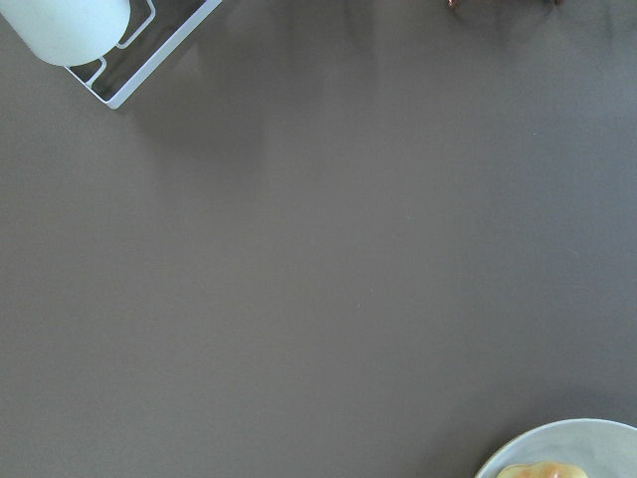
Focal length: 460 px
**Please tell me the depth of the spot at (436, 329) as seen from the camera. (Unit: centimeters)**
about 37.0 cm

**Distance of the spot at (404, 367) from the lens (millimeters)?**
about 367 mm

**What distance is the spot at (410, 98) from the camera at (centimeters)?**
about 38.8 cm

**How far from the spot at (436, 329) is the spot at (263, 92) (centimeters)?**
about 24.3 cm

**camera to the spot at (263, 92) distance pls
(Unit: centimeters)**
about 39.2 cm

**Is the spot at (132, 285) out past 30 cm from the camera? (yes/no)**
yes

